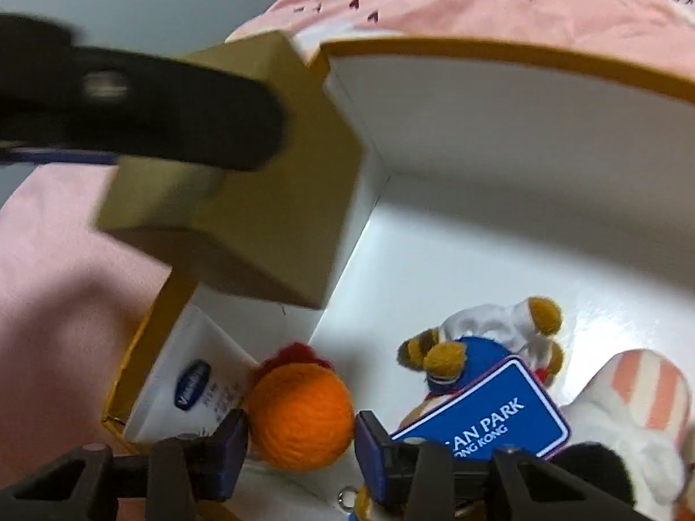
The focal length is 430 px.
| the orange crochet ball at <300, 419> est. width | 3 cm |
| distance camera to the blue tag at <486, 419> | 13 cm |
| camera range to the white tube at <195, 385> | 16 cm |
